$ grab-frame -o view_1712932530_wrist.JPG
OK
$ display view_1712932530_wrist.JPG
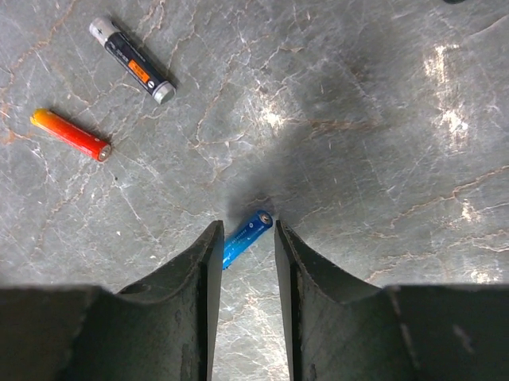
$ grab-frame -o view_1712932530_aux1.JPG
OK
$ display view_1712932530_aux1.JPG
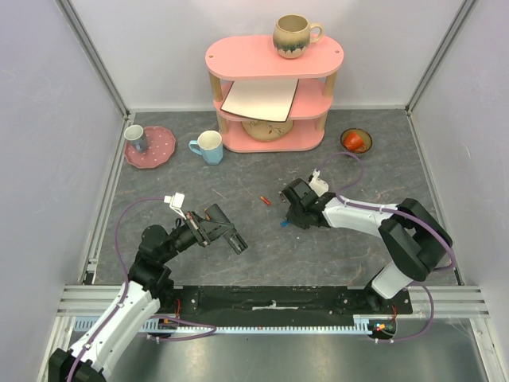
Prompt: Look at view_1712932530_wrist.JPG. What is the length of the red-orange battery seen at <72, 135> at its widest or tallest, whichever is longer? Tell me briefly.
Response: It measures roughly 45 mm.

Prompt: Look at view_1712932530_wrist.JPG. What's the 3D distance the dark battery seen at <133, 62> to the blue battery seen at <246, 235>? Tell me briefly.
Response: Close to 93 mm.

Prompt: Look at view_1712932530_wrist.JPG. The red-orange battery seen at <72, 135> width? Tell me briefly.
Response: Around 10 mm across.

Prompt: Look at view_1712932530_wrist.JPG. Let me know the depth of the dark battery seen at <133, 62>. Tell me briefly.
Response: Looks like 129 mm.

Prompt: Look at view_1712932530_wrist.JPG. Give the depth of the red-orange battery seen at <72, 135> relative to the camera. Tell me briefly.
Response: Close to 159 mm.

